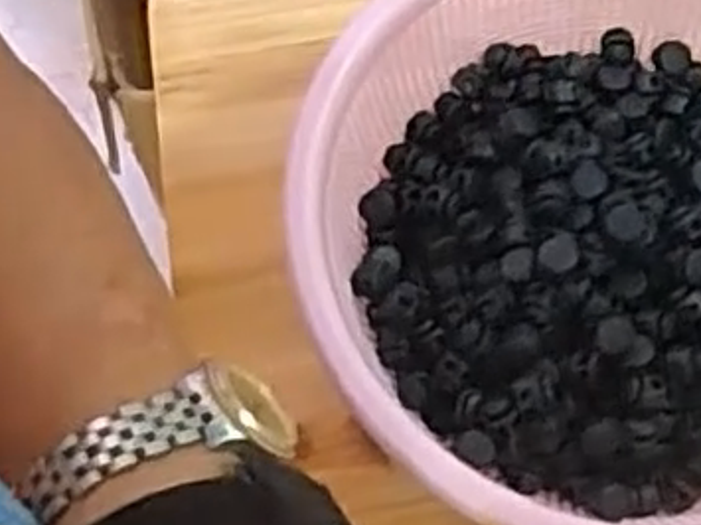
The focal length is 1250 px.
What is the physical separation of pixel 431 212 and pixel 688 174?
0.119 metres

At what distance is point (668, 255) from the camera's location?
20.89 inches

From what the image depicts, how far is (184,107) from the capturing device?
0.634 m

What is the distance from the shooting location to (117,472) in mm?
267

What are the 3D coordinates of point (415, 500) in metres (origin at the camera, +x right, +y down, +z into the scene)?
(0.030, 0.105, 0.558)

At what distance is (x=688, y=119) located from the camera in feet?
1.901

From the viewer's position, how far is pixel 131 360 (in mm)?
294

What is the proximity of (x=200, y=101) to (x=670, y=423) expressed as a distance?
0.924ft

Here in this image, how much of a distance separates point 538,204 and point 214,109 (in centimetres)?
18.1

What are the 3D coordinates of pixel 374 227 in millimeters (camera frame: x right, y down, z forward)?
(11, -16, 564)

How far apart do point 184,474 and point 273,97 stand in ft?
1.253

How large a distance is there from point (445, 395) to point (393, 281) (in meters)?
0.057

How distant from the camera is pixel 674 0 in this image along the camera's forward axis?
2.091 ft

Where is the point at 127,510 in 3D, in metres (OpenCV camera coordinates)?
(-0.045, 0.050, 0.261)

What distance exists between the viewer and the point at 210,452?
10.99 inches

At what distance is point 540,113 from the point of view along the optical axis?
0.569m

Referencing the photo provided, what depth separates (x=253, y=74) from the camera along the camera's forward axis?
638 millimetres
